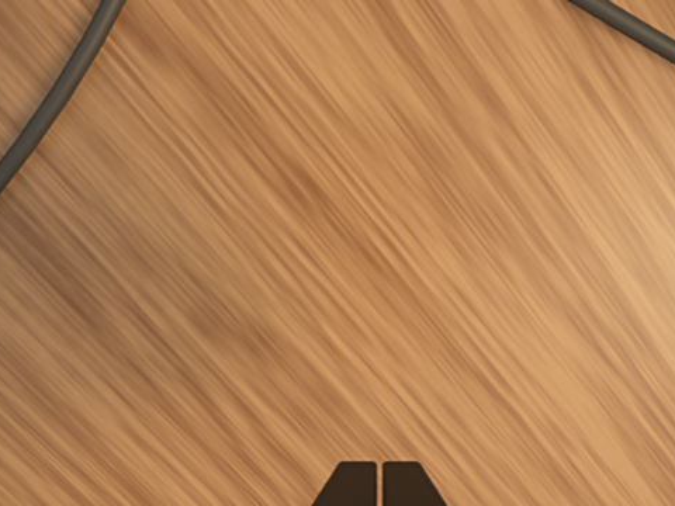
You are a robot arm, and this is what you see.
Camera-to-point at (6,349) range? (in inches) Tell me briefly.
It's 5.9 inches away.
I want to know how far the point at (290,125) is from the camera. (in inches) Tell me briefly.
5.2 inches, roughly.
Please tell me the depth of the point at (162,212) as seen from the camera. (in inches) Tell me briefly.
The depth is 5.5 inches.
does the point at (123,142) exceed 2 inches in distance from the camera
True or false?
true
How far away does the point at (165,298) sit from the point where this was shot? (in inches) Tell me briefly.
Looks like 5.7 inches.
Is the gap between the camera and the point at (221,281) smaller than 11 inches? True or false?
true
